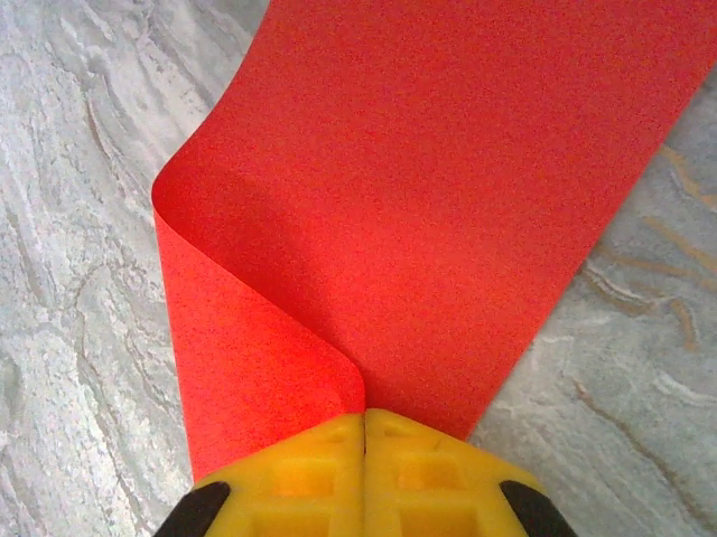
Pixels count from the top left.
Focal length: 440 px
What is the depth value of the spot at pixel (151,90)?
approx. 13.3 cm
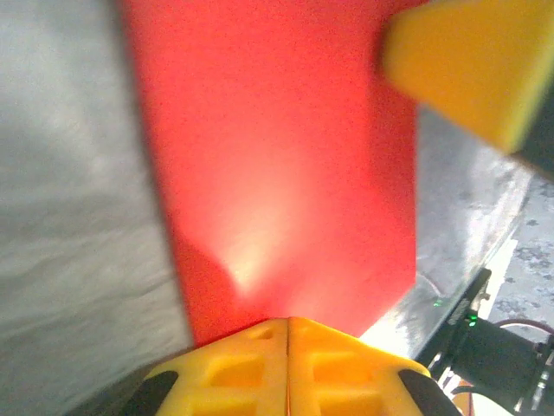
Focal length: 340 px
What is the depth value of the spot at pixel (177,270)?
approx. 6.6 cm
